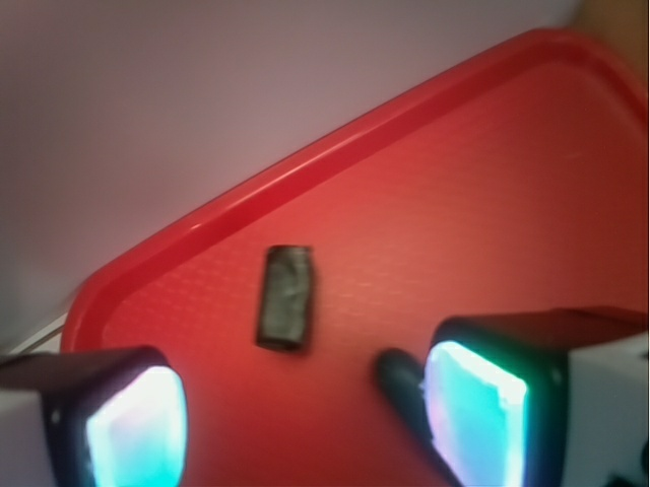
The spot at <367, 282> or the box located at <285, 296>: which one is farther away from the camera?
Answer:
The spot at <367, 282>, it's more distant.
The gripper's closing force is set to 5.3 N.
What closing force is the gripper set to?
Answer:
5.3 N
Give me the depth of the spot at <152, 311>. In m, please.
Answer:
The camera is 0.199 meters from the spot at <152, 311>.
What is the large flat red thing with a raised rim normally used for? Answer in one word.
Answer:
Carrying
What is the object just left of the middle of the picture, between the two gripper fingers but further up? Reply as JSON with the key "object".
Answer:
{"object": "small dark rectangular block"}
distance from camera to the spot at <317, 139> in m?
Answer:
Around 0.203 meters.
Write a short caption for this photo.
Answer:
Gripper over two dark items on a red tray
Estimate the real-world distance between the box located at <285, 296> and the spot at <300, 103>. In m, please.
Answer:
That's roughly 0.100 meters.
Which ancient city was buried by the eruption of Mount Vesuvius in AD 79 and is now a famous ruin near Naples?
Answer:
Pompeii
